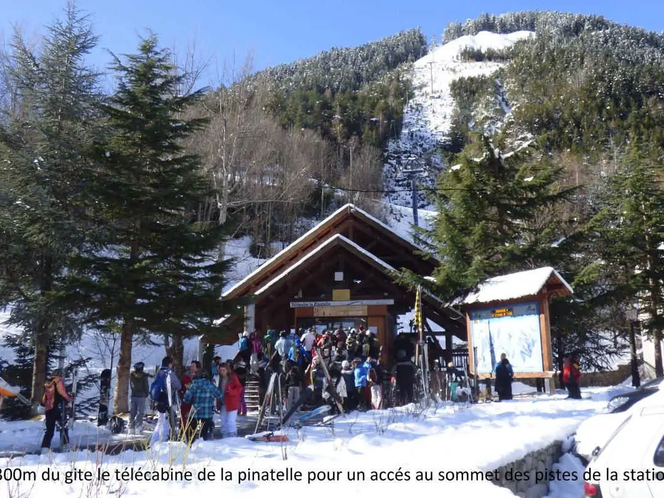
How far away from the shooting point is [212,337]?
15.5m

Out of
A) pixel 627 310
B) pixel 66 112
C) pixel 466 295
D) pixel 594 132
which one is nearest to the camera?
pixel 466 295

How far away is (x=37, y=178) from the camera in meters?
16.5

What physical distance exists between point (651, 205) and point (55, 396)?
19659 millimetres

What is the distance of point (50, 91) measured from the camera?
18.1m

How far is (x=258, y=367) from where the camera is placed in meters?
14.6

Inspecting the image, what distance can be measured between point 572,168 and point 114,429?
172 ft

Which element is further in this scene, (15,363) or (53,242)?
(15,363)

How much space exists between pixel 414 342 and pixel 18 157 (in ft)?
40.3

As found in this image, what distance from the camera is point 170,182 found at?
15557mm

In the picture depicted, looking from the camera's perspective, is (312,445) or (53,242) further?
(53,242)

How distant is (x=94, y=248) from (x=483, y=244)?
11.6 meters

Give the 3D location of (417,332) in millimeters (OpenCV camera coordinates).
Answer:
(2176, 2115, 14186)

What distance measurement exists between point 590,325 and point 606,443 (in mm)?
17187

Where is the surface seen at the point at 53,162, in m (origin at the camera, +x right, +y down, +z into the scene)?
(-8.03, -2.50, 16.77)

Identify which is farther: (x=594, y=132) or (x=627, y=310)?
(x=594, y=132)

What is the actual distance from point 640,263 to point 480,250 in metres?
6.90

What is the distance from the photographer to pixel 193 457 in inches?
258

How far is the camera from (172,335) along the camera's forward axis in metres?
15.3

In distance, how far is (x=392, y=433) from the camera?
8.17 meters

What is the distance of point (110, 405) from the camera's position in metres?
20.0

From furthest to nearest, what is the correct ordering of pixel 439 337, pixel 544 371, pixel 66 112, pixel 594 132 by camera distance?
pixel 594 132
pixel 439 337
pixel 66 112
pixel 544 371

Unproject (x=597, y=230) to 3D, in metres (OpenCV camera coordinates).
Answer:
(8.74, -0.60, 18.03)
